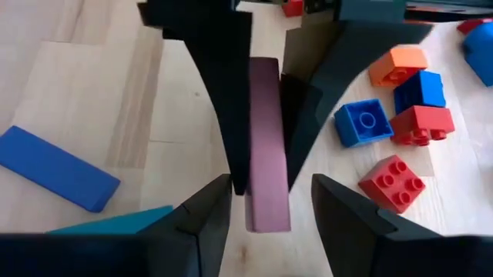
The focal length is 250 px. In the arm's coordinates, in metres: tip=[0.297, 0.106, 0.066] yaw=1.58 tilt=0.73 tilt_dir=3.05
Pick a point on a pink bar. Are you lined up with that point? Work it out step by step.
Pink bar: at (267, 191)
Going straight down, the gripper lands at: (253, 203)
Gap right in the image ≈ -0.004 m
Gap up in the image ≈ -0.007 m (measured in the arm's xy plane; from this camera angle, the point appears above the landing spot)
Image right, in the arm's axes = (cos(yaw), sin(yaw)) = (cos(1.58), sin(1.58)) = (-0.009, 1.000)
Image up, in the arm's axes = (-sin(yaw), cos(yaw)) = (-1.000, -0.009)
Move = gap right × image right + gap up × image up = -0.004 × (-0.009, 1.000) + (-0.007) × (-1.000, -0.009) = (0.007, -0.004) m
Goal = tip + move = (0.297, 0.106) + (0.007, -0.004) = (0.304, 0.102) m
Distance to move = √(0.007² + (-0.004)²) = 0.008 m
Lined up (within 0.02 m)? 0.008 < 0.02, so yes
